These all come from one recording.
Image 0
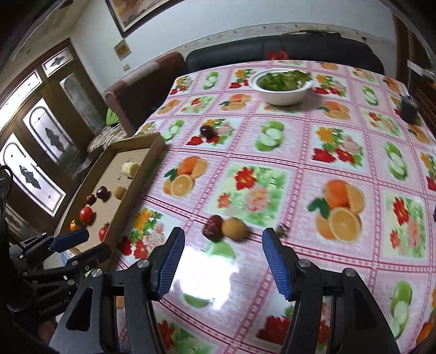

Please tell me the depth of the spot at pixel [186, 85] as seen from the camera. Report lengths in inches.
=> 20
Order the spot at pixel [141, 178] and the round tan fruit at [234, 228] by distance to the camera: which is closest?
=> round tan fruit at [234, 228]
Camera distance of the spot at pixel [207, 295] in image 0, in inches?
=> 6
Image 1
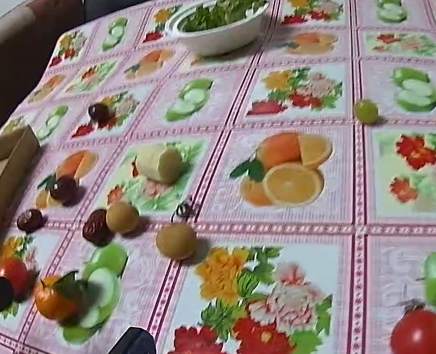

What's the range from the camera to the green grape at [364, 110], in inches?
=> 11
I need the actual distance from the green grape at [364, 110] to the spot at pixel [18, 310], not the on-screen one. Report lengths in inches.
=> 14
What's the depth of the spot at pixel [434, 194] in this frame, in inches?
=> 8
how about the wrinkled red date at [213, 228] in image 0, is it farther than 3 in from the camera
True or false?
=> True.
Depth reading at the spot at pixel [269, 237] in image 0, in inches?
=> 4
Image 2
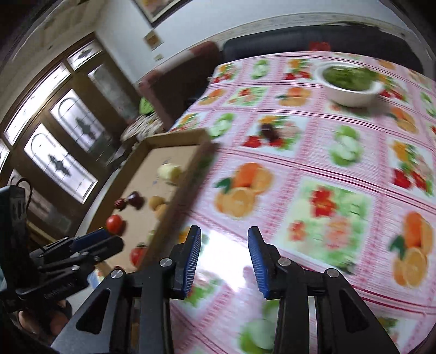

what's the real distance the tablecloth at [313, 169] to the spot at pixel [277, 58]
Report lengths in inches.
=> 15
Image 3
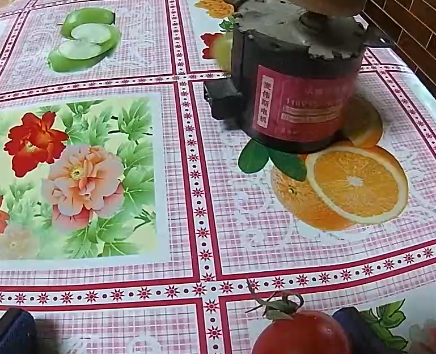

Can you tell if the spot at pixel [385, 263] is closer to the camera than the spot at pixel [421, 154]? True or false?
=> True.
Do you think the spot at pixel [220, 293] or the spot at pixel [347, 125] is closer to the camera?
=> spot at pixel [220, 293]
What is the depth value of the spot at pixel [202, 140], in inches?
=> 7
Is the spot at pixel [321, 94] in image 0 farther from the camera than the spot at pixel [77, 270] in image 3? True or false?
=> True.
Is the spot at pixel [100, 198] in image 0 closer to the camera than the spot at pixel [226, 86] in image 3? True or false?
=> False.
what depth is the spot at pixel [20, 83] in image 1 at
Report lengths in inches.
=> 57
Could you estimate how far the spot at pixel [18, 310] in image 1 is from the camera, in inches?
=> 10
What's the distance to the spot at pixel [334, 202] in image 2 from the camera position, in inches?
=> 6
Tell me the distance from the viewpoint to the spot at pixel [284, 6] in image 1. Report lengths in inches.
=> 21
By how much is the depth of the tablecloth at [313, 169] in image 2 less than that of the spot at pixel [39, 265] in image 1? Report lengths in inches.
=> 4
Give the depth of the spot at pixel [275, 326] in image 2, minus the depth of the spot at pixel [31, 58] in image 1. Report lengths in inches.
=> -55
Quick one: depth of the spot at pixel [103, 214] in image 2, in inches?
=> 12
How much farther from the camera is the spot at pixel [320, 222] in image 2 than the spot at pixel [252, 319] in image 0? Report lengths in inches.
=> 1
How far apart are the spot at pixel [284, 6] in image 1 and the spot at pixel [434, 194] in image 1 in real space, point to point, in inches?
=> 17
